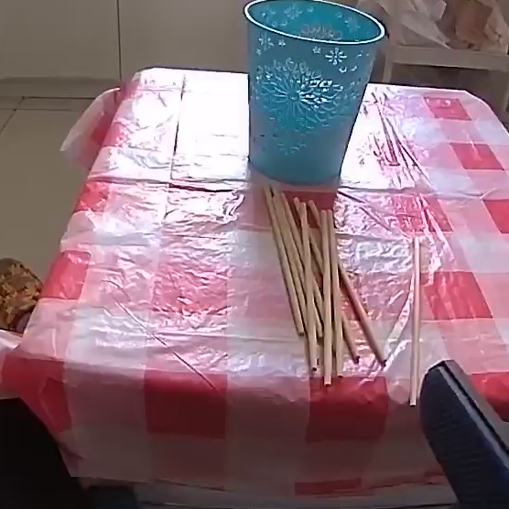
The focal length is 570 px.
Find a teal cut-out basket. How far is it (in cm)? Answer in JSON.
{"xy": [313, 52], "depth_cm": 46.0}
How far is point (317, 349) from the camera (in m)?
0.39
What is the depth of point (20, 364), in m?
0.37
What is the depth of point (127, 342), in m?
0.38
